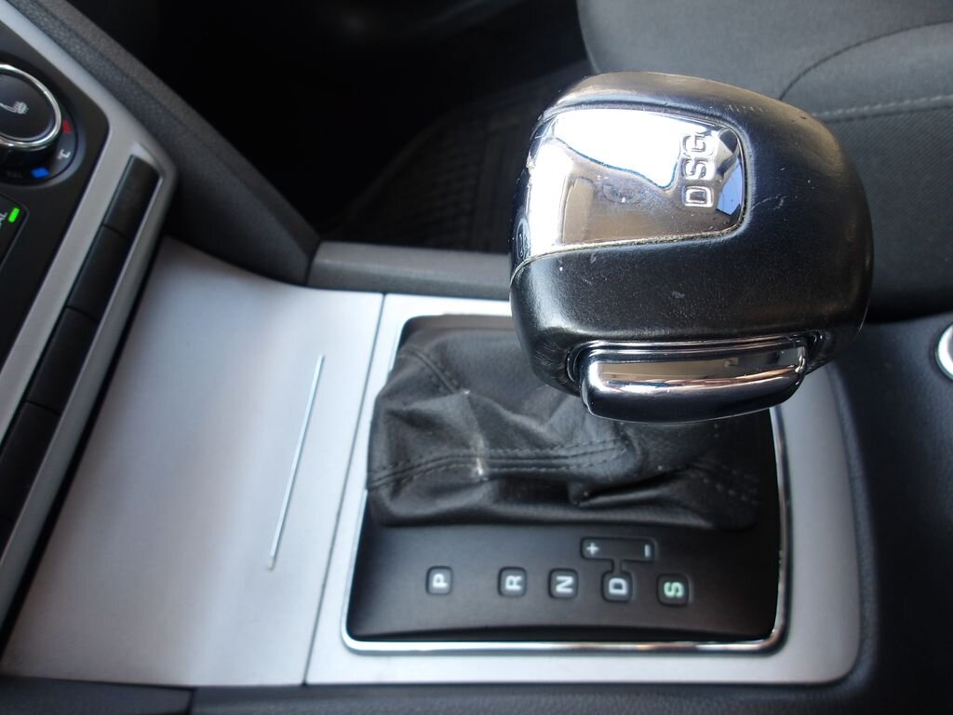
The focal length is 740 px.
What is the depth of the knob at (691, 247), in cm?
16.9
